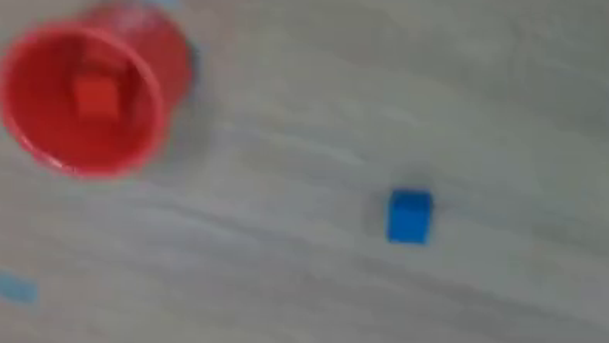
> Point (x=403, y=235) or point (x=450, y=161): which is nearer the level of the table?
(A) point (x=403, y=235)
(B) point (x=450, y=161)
B
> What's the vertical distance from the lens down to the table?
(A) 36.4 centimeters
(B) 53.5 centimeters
B
